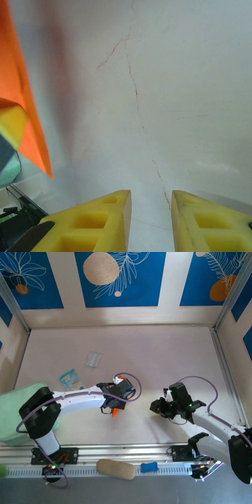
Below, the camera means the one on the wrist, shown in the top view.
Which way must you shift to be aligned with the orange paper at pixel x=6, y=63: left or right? Left
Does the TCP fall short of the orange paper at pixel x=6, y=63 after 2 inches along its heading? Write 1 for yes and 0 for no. 1
